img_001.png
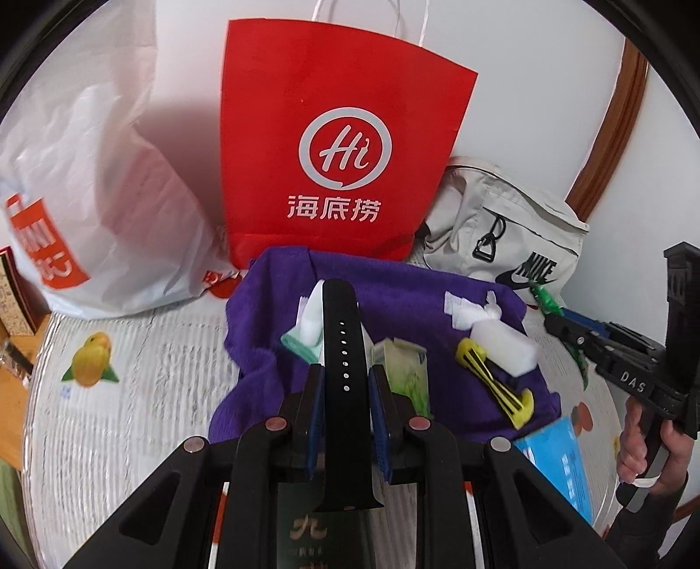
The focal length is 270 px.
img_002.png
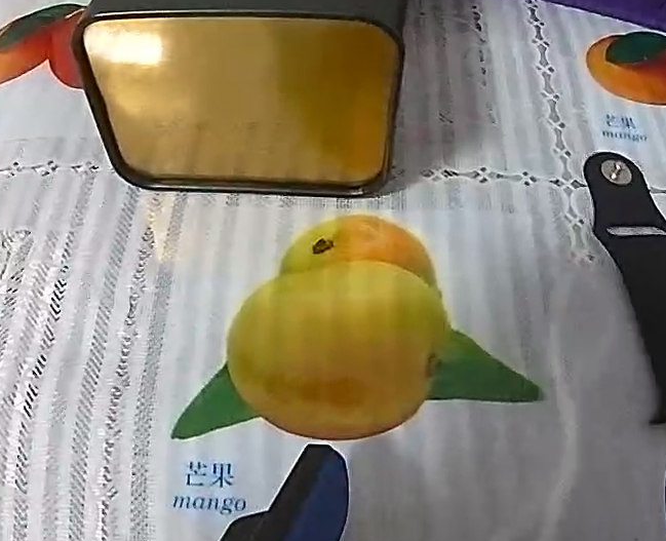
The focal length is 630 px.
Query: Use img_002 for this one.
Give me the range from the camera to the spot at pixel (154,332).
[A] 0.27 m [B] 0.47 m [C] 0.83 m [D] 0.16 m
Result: D
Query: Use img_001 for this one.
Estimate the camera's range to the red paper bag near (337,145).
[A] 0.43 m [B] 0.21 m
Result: B
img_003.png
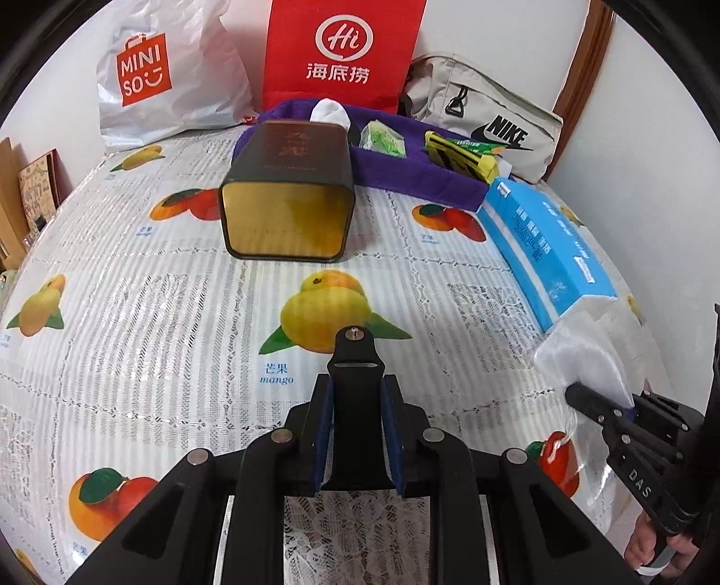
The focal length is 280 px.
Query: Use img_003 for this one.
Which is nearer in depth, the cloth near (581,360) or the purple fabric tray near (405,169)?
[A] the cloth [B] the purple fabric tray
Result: A
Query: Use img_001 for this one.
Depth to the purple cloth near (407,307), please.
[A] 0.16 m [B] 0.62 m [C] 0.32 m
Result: C
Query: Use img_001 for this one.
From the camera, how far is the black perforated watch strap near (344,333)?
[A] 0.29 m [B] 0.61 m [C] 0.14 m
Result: C
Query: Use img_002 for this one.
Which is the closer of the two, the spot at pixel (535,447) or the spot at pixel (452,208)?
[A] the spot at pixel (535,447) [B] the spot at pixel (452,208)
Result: A
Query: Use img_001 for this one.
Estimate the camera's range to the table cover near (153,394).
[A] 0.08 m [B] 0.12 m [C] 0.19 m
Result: C
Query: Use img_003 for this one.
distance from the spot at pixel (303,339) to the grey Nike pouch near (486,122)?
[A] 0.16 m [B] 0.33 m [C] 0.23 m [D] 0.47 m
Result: D
